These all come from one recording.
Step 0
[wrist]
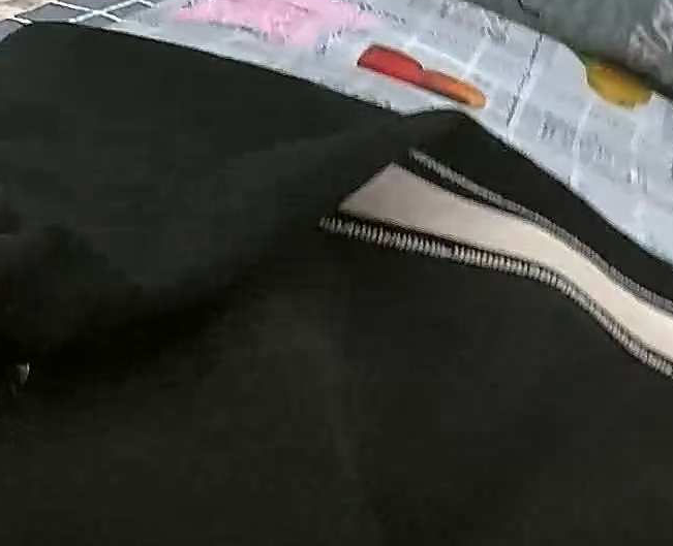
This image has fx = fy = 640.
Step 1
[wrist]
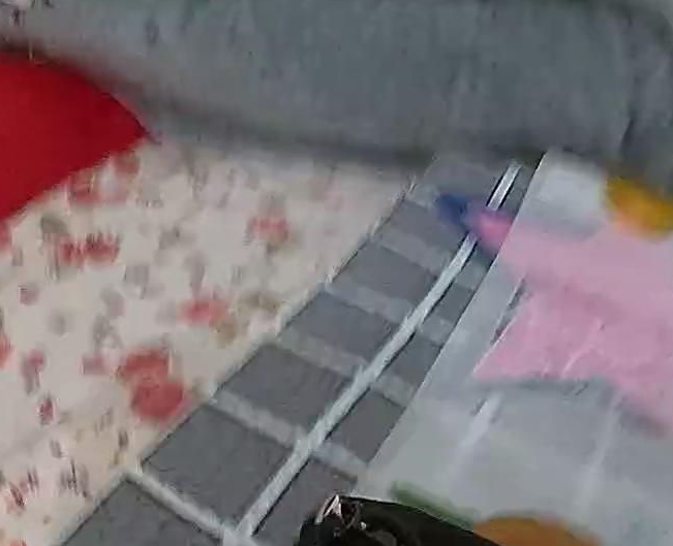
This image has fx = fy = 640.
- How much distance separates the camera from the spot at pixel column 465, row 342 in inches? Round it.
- The spot at pixel column 465, row 342 appears at a camera distance of 9 inches.
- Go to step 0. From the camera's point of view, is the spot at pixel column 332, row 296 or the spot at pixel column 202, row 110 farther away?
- From the camera's viewpoint, the farther of the spot at pixel column 202, row 110 and the spot at pixel column 332, row 296 is the spot at pixel column 202, row 110.
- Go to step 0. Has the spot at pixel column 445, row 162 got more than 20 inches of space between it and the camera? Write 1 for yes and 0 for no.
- 0
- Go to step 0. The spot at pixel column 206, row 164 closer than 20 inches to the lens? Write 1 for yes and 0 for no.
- 1
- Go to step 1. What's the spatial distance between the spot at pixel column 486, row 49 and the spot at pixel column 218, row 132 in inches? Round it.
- The spot at pixel column 486, row 49 and the spot at pixel column 218, row 132 sit about 6 inches from each other.
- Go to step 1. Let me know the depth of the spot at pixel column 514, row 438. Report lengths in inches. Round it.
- The z-distance from the camera to the spot at pixel column 514, row 438 is 8 inches.
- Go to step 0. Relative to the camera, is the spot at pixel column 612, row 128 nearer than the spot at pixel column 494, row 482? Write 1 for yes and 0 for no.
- 0
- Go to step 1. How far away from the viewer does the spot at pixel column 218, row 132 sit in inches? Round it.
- The spot at pixel column 218, row 132 lies at roughly 15 inches from the camera.
